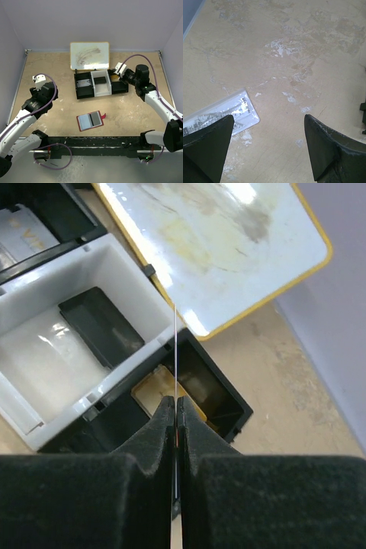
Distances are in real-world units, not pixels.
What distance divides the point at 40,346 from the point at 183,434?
26.8 centimetres

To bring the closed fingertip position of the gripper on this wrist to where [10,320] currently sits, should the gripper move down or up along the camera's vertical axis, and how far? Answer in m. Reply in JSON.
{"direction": "up", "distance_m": 0.061}

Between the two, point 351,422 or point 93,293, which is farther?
point 351,422

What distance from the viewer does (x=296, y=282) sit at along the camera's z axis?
14.84 inches

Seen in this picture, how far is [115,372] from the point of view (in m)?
0.267

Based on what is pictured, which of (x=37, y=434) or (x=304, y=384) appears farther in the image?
(x=304, y=384)

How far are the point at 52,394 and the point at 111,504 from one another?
0.304 meters

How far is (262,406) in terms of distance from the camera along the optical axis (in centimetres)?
44.0

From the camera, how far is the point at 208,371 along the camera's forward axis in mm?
321

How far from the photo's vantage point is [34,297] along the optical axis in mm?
274

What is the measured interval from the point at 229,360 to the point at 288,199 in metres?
0.218

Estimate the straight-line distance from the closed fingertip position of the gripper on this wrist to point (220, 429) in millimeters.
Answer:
190

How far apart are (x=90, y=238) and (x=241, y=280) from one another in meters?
0.187

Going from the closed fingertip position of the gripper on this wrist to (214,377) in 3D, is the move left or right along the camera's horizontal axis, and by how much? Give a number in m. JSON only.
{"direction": "right", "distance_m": 0.037}

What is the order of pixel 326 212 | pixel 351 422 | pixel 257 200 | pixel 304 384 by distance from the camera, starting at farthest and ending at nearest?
1. pixel 351 422
2. pixel 304 384
3. pixel 326 212
4. pixel 257 200

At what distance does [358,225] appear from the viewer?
40.0 centimetres

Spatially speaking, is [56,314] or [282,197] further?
[282,197]

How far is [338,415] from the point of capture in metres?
0.516

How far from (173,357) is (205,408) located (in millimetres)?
80

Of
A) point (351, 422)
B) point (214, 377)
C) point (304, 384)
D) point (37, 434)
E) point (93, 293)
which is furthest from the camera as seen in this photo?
point (351, 422)

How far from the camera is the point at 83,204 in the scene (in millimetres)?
297

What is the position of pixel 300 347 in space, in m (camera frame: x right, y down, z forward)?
(0.204, -0.032, 0.520)

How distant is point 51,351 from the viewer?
31.6 cm

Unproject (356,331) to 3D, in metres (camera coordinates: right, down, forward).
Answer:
(0.271, -0.054, 0.469)

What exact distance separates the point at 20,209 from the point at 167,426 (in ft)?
1.168

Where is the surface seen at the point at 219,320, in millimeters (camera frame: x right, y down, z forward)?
(46, -57, 380)

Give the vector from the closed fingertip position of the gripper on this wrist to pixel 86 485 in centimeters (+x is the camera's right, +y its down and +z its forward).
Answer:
(-0.7, -0.5, -11.8)
